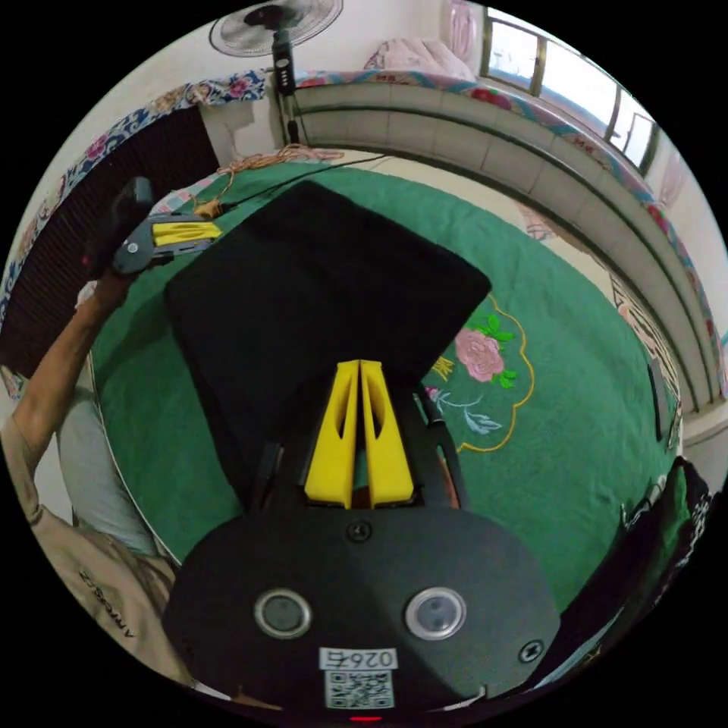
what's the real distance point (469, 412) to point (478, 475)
The straight-line distance between point (469, 412) and point (478, 475) is 6.6 cm.
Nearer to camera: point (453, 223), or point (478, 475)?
Of point (453, 223) and point (478, 475), the lower depth value goes to point (478, 475).
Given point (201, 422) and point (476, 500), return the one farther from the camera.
In terms of distance to the camera, between point (201, 422) and point (476, 500) the larger belongs to point (201, 422).
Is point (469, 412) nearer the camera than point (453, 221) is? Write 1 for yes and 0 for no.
1
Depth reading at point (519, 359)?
Seen from the camera, point (519, 359) lies at a depth of 21.8 cm.
